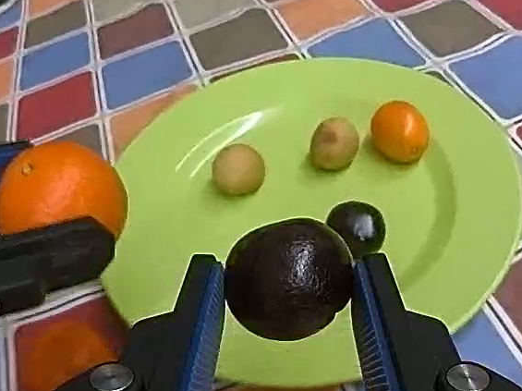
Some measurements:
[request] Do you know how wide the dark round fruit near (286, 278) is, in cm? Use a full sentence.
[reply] The dark round fruit near (286, 278) is roughly 3cm across.
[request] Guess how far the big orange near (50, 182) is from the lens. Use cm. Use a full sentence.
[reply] From the viewpoint of this photo, the big orange near (50, 182) is 14cm away.
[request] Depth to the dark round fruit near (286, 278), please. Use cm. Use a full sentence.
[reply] The distance from the camera to the dark round fruit near (286, 278) is 11cm.
